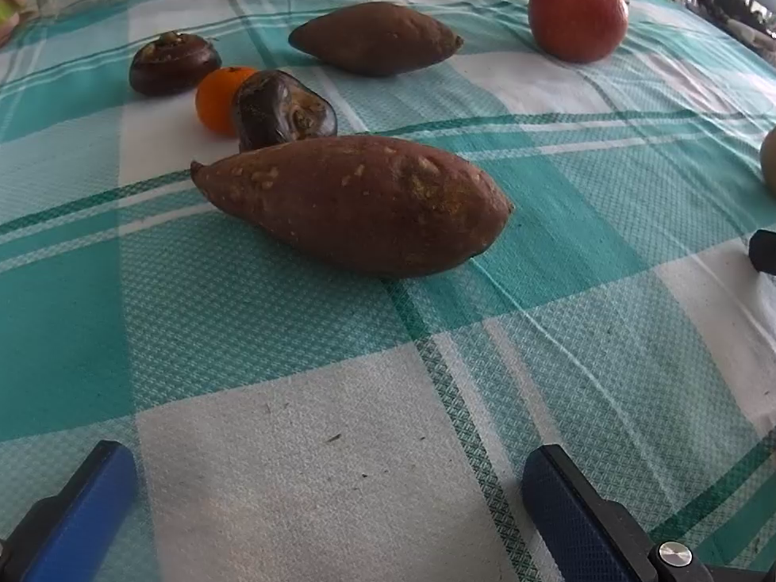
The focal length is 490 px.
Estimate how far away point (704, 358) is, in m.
0.13
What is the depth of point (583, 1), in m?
0.22
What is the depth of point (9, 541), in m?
0.07
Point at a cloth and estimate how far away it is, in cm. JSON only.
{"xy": [331, 343], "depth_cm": 13.4}
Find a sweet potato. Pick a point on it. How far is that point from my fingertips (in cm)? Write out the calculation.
Where the fingertips would meet: at (323, 440), depth ≈ 13.1 cm
Sweet potato: at (355, 204), depth ≈ 12.6 cm
Ahead = object depth - fingertip depth = 12.6 - 13.1 = -0.5 cm
Right of the fingertips ≈ 0.8 cm
Down from the fingertips ≈ -6.3 cm
Distance = √(ahead² + right² + down²) = √((-0.5)² + 0.8² + (-6.3)²) = 6.4 cm
